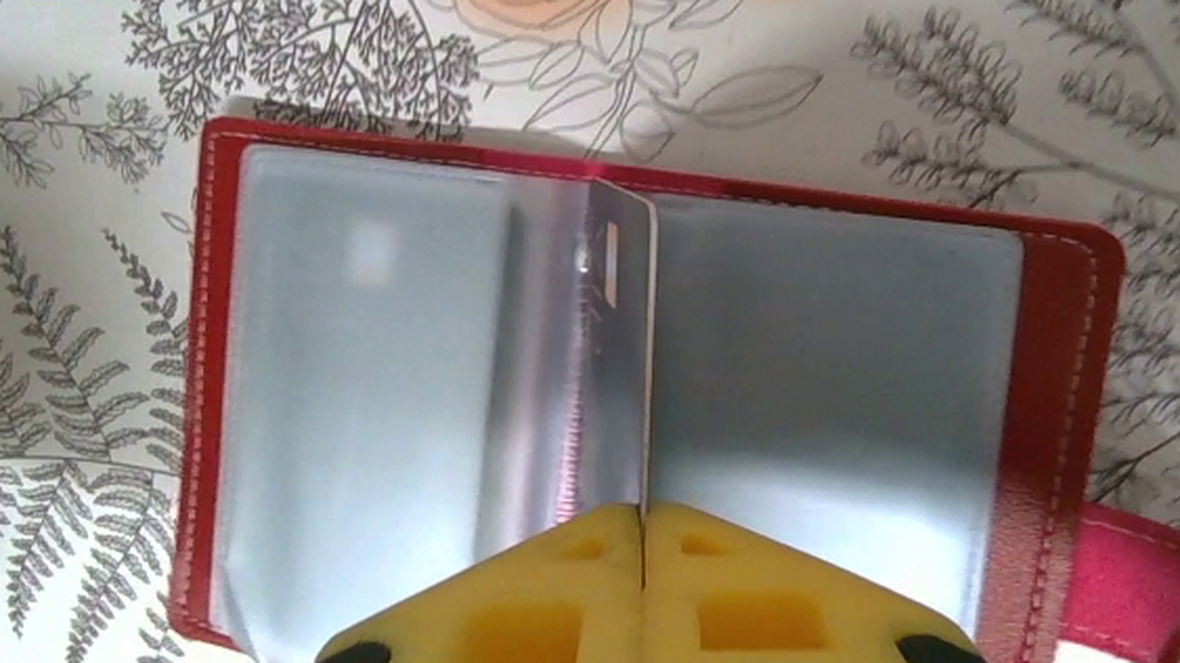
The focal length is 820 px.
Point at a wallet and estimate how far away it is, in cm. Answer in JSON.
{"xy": [464, 347], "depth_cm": 13.6}
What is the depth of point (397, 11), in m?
0.15
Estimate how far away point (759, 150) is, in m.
0.13
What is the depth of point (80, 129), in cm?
17.1
